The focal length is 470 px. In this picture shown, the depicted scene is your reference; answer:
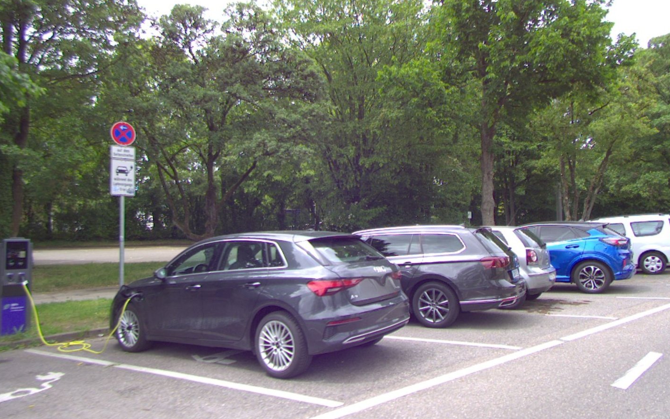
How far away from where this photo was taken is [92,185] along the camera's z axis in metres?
31.6

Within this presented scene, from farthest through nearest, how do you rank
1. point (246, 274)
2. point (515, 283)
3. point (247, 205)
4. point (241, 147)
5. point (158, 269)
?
point (247, 205), point (241, 147), point (515, 283), point (158, 269), point (246, 274)

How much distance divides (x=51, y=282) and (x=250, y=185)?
65.9 ft

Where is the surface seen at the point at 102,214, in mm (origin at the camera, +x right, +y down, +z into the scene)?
(-16656, 325, 32736)

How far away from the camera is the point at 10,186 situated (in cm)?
1345

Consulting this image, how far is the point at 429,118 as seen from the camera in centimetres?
1625

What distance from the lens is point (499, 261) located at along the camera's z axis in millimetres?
6644

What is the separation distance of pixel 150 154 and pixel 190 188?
1488 centimetres

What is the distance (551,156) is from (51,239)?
104 ft

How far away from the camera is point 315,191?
106 feet

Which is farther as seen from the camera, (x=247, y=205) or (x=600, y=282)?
(x=247, y=205)

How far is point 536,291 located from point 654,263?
7.62 meters

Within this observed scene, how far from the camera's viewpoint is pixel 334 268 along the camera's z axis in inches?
175

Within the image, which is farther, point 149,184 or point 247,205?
point 247,205

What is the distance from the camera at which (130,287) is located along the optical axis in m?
5.86

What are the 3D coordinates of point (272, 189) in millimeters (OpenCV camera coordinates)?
(-4287, -1348, 31949)

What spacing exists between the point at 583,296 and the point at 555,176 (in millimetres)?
18590

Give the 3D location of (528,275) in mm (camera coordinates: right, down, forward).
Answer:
(3284, 1074, 8105)

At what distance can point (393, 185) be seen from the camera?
19.9 metres

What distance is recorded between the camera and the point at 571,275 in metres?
10.1

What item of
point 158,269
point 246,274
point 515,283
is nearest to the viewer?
point 246,274

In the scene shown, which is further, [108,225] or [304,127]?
[108,225]

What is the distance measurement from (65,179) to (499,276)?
10.9 m
